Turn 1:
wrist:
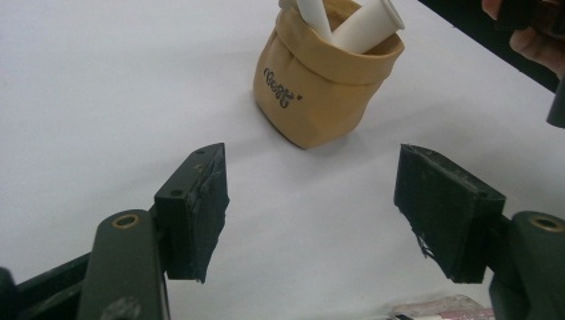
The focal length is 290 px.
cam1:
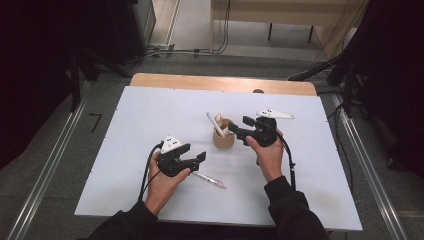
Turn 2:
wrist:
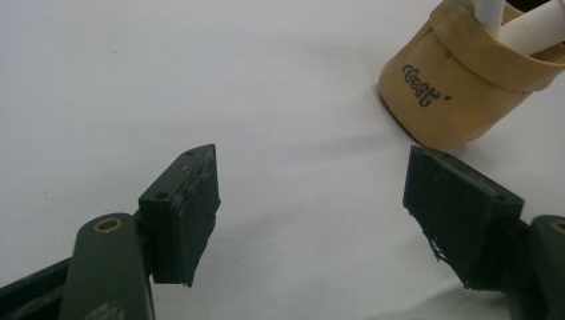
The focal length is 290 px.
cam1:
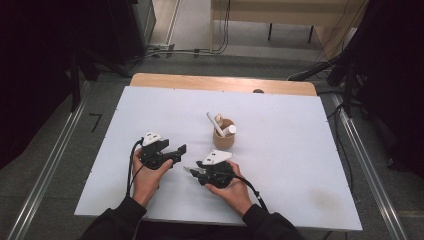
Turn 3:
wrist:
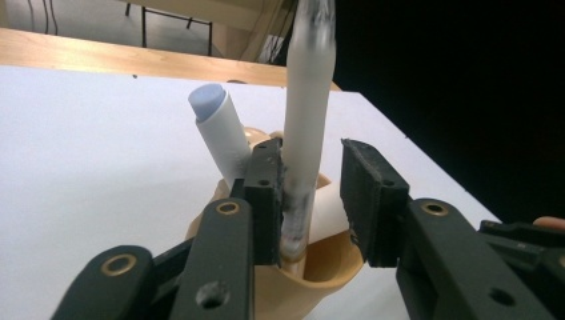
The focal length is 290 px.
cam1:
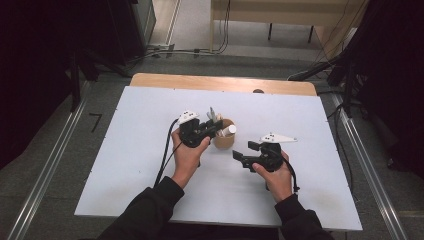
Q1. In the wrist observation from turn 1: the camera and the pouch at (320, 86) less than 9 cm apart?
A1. no

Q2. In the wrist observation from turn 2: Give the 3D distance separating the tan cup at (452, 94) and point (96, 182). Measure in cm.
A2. 19.3

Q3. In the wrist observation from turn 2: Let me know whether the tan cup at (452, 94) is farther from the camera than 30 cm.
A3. no

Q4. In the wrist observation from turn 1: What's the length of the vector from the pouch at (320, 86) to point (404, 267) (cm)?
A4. 11.5

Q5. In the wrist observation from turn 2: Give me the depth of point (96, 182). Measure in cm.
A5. 12.7

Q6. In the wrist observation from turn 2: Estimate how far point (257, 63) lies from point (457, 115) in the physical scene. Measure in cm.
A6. 13.6

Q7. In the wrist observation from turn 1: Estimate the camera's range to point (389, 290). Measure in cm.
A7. 15.5

